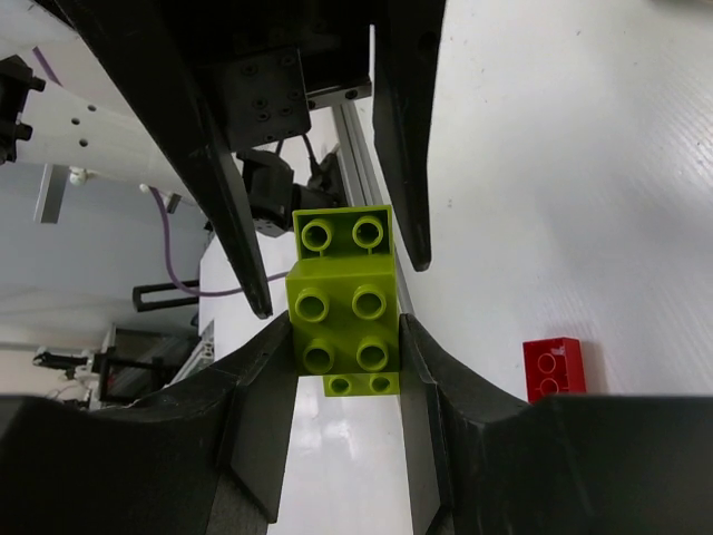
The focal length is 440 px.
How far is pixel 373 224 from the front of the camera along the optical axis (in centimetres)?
14.2

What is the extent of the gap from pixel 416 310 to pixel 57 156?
359mm

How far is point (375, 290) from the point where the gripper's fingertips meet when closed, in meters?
0.029

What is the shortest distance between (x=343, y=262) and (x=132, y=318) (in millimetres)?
3321

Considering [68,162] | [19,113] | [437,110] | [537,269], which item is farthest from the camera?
[437,110]

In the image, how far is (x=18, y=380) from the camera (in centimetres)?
279.8

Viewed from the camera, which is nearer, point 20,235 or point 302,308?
point 302,308

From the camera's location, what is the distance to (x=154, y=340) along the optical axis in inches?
124.99

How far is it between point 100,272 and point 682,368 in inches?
123.78

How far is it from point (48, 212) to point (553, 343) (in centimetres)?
120.0

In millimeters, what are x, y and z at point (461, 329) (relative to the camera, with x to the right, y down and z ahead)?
(83, 56, 380)

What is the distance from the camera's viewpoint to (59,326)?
2891mm

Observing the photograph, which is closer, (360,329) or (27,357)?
(360,329)

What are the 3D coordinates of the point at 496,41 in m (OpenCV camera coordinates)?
(0.124, -0.212, 0.413)

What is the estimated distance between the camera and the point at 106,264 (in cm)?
278.1

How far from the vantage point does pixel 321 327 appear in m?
0.130

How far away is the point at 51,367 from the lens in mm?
2819

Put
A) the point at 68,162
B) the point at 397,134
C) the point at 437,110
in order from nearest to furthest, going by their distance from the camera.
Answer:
the point at 397,134 < the point at 68,162 < the point at 437,110

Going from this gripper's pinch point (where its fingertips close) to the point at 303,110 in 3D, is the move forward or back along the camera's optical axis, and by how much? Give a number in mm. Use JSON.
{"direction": "forward", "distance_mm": 34}

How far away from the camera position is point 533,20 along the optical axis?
38.2 centimetres

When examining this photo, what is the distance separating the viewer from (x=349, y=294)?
5.00 inches

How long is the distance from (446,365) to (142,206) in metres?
3.194

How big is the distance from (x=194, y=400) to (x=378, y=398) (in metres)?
0.392

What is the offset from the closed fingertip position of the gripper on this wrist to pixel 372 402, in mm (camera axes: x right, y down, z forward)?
(12, 124, 302)

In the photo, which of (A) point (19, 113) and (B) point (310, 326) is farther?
(A) point (19, 113)

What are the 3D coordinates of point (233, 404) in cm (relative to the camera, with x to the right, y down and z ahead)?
(-2.3, 2.4, 7.5)

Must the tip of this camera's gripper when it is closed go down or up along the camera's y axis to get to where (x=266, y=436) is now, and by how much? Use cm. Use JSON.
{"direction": "down", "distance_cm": 1.9}
